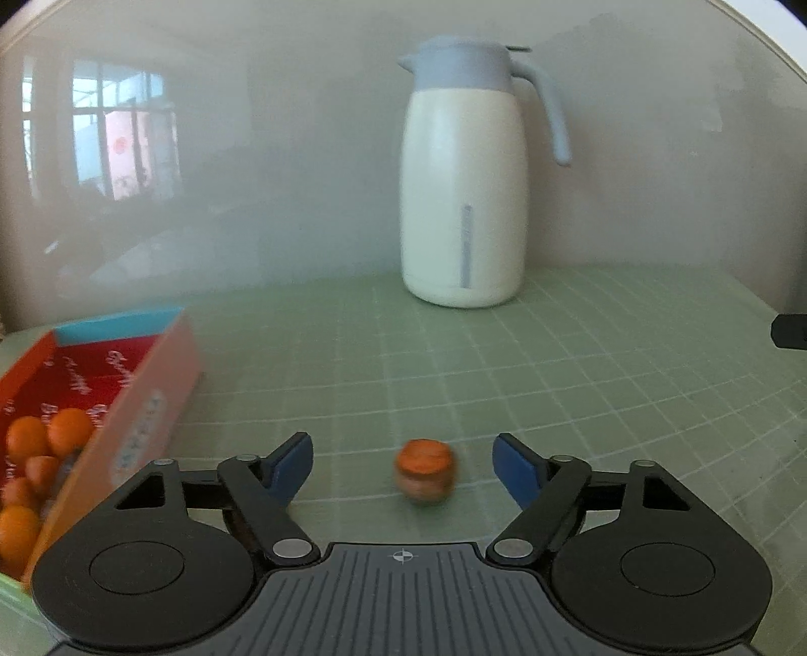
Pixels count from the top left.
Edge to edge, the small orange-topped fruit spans 1 inch.
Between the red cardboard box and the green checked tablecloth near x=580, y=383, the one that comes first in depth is the red cardboard box.
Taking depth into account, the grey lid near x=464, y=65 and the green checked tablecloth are 11 inches apart.
